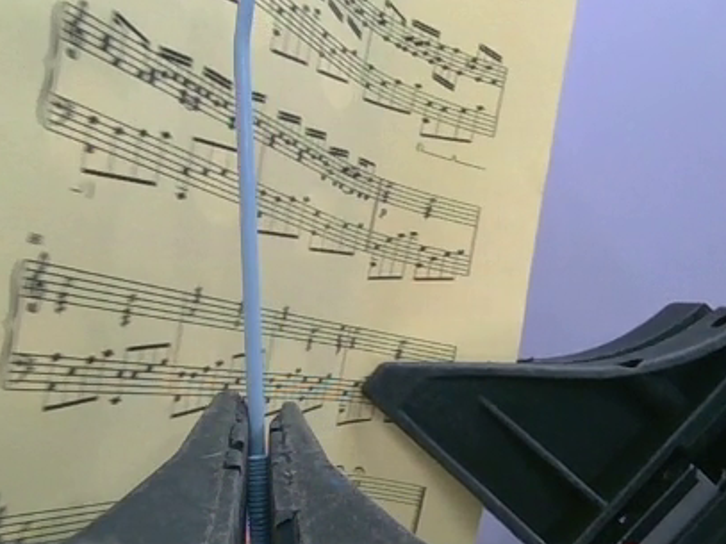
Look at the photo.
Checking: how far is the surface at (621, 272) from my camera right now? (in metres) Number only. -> 0.522
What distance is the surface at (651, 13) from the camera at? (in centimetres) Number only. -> 51.6
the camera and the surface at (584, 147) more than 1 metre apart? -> Nope
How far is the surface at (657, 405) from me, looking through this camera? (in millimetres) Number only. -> 247
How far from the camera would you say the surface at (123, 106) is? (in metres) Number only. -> 0.144
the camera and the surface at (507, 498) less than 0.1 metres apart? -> Nope
